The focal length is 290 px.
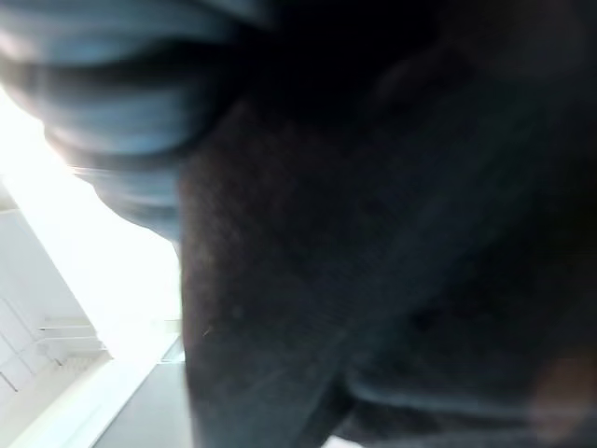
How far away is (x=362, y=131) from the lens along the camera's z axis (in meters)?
0.064

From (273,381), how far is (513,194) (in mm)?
72

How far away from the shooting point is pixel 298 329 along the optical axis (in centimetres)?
7.2

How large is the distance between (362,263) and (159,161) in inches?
2.00

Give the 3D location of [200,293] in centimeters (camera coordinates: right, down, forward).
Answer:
(-2.2, 1.5, 7.8)

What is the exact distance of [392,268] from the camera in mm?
68

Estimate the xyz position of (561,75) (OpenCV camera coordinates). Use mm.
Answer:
(56, -33, 59)

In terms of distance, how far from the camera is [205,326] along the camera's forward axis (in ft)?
0.258

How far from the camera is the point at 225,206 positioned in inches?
2.81

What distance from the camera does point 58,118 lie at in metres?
0.061

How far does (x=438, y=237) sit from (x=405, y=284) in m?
0.013

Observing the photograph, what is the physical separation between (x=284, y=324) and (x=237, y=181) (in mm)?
37

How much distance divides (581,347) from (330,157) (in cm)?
6.0

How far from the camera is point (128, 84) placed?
0.054 meters

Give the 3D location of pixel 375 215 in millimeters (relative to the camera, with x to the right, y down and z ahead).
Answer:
(20, -5, 66)

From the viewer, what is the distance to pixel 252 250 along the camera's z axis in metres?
0.072

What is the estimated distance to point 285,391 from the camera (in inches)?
3.02

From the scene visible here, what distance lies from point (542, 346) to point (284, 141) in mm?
66
